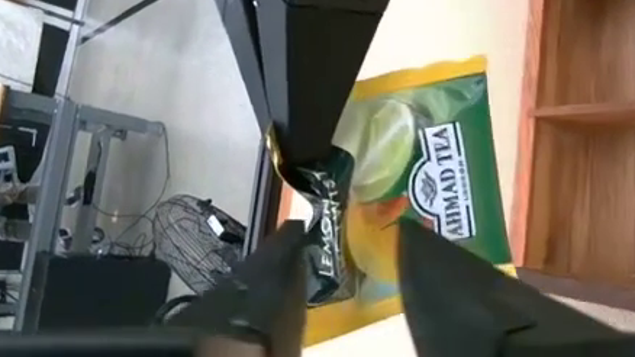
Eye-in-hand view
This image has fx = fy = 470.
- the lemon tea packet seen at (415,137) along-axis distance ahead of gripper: 15 mm
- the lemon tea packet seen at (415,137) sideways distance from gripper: Right by 16 mm
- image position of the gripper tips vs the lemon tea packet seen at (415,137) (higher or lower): Lower
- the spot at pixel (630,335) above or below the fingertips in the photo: Below
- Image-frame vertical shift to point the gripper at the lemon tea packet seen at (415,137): Up
